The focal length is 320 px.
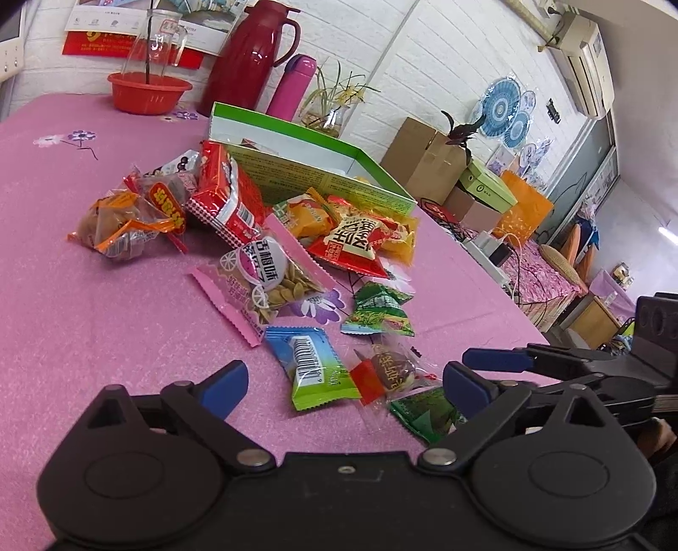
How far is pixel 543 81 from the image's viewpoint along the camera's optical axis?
107.7 cm

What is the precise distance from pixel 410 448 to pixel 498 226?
4.451 ft

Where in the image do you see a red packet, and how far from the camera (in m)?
(229, 199), 0.221 m

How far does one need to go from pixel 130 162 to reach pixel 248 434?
1.129 ft

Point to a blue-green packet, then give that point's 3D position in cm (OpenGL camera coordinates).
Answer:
(314, 369), at (-2.0, -4.7, -18.6)

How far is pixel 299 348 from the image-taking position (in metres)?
0.192

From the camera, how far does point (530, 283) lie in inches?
41.94

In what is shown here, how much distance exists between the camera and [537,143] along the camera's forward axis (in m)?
1.432

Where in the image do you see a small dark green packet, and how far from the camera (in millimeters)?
(428, 413), 204 millimeters

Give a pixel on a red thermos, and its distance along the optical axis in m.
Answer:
(246,64), 0.512 m

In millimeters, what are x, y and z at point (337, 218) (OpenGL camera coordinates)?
(-9, 72, -311)

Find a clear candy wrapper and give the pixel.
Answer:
[390, 369]

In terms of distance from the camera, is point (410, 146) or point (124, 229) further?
point (410, 146)

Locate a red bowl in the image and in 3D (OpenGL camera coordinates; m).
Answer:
(148, 91), at (-0.345, 0.347, -0.387)

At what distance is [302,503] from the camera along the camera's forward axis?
0.046m

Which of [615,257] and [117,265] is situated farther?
[615,257]

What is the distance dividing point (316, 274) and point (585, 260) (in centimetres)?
356.4

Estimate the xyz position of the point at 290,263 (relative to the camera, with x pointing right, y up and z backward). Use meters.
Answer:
(-0.040, 0.019, -0.220)

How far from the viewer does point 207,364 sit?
17.5 cm

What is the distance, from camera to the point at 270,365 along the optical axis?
199 millimetres

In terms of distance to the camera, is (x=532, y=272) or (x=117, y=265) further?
(x=532, y=272)

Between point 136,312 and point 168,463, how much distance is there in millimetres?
161

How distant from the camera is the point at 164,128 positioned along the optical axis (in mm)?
417
